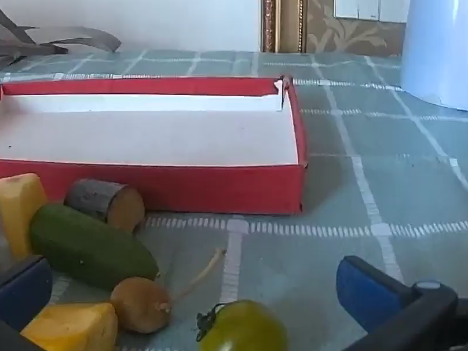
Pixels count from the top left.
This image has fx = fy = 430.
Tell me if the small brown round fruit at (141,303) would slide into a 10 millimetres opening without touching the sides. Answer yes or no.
No.
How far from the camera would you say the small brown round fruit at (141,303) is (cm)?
17.7
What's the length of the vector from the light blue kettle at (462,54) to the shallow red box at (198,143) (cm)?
34.1
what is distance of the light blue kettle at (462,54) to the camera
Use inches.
17.1
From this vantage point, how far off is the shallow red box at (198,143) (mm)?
366
